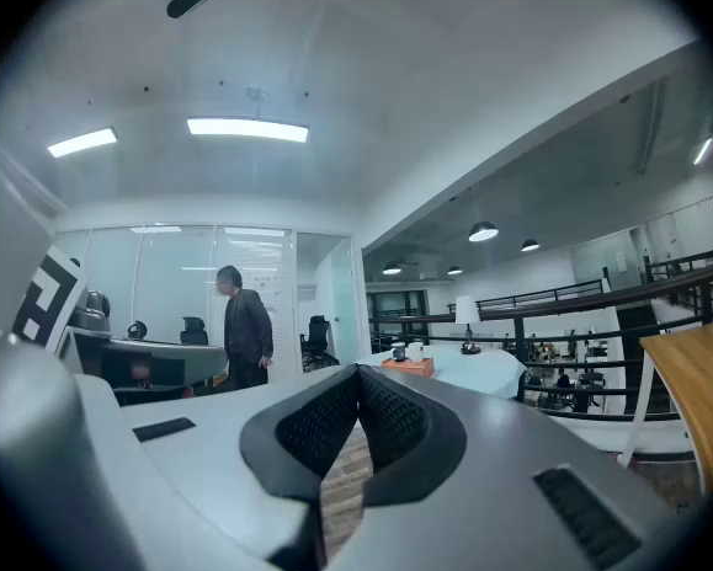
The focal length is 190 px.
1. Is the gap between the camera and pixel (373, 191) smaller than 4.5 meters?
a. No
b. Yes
b.
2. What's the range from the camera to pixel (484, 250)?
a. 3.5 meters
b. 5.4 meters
b.
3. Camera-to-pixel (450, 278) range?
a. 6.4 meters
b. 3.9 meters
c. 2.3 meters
a.
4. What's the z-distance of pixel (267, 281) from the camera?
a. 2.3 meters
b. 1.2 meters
a.
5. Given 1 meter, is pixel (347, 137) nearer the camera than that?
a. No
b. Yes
a.
